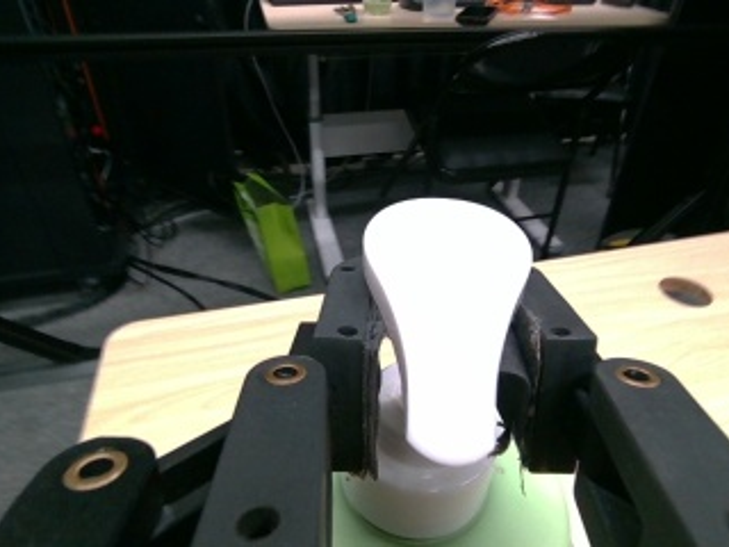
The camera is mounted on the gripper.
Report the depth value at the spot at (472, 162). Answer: approx. 50.6 inches
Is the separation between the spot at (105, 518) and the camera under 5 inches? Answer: yep
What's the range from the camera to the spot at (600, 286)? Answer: approx. 19.6 inches
